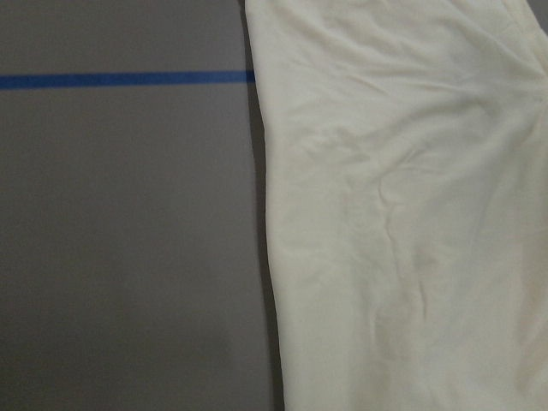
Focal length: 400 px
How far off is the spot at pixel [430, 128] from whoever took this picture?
about 30.6 cm
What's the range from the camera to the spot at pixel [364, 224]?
about 26.7 cm
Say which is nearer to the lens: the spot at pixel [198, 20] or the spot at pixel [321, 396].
the spot at pixel [321, 396]
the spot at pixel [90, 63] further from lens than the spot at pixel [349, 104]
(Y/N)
N
